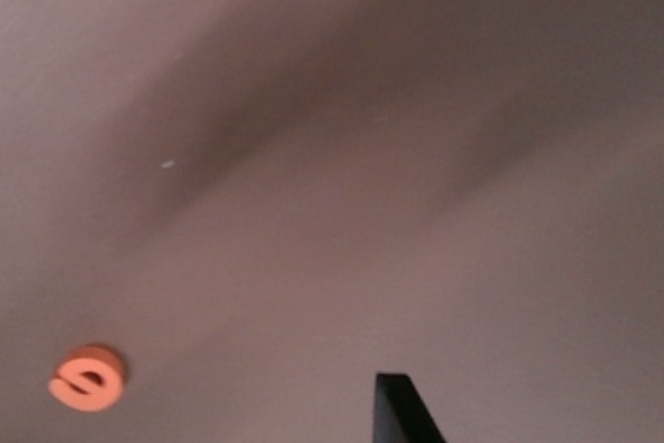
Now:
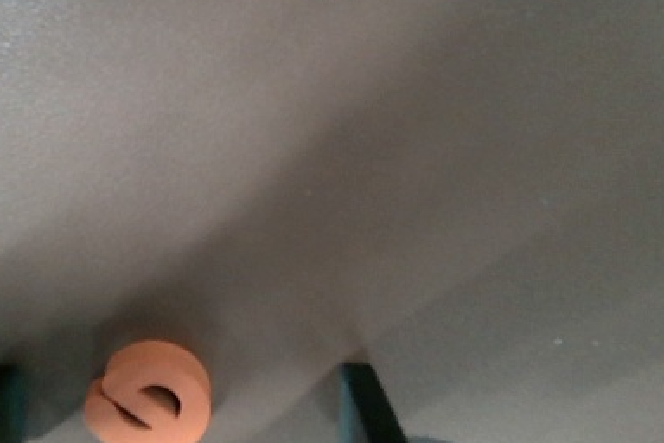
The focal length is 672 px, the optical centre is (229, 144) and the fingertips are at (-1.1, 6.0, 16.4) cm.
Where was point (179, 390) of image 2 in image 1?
[103, 373]
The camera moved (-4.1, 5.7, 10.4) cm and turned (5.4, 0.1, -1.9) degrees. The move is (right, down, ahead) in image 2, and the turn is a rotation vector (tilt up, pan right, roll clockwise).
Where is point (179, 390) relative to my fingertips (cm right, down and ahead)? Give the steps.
Match in image 1: (103, 373)
Lens distortion: small
With the camera's turn undone = (103, 373) rotated by (-5.4, -0.1, 1.9) degrees = (88, 442)
Parallax in x = 88 - 179 = -91 px
Pixels from centre = 88 - 229 = -141 px
Depth = (focal length · move right - pixels from centre · move ahead) / parallax = (672 · (-4.1) - (-141) · 10.4) / (-91) = (-2755.2 - (-1466.4)) / (-91) = -1288.8 / (-91) = 14.2 cm
Right of the camera = (x - centre x) · depth / focal length = (179 - 229) · 14.2 / 672 = -1.1 cm
Down from the camera = (y - centre y) · depth / focal length = (390 - 144) · 14.2 / 672 = 5.2 cm
Offset = (right, down, depth) - fingertips = (-1.1, 5.2, 14.2) - (-1.1, 6.0, 16.4) = (0.0, -0.8, -2.2) cm
Between the fingers? yes
